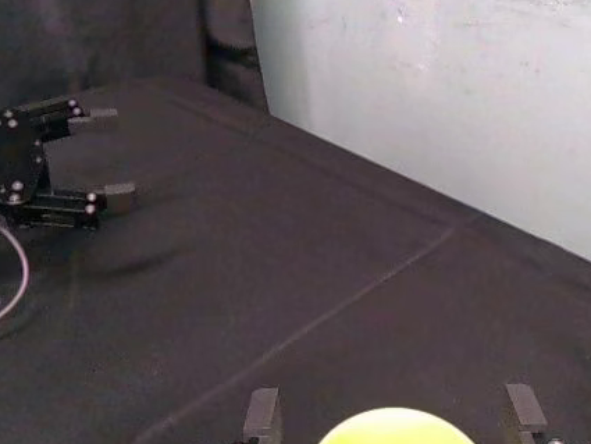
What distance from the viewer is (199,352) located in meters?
0.363

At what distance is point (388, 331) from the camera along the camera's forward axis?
14.37 inches

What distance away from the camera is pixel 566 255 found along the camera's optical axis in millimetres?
419

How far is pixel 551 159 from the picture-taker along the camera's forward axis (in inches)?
27.26

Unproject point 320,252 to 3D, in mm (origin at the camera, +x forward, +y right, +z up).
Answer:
(448, 21, -25)

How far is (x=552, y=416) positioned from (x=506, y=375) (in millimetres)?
37

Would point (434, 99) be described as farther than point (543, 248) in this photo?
Yes

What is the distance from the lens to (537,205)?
0.735 meters

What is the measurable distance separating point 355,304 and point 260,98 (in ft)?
1.944

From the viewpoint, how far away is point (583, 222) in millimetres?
685

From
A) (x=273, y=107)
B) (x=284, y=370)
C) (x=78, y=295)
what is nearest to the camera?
(x=284, y=370)

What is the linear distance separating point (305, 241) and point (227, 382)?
15.6 centimetres

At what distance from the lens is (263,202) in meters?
0.521

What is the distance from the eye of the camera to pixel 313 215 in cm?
49.7

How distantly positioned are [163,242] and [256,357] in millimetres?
161

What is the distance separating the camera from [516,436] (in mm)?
153

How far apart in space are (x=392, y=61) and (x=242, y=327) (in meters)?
0.619

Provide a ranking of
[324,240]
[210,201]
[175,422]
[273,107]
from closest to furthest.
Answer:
[175,422] < [324,240] < [210,201] < [273,107]

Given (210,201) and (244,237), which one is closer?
(244,237)

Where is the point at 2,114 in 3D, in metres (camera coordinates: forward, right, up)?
(0.395, -0.197, 0.072)

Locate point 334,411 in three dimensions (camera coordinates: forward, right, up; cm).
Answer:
(31.5, 2.3, -11.0)

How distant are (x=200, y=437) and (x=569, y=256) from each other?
0.307m
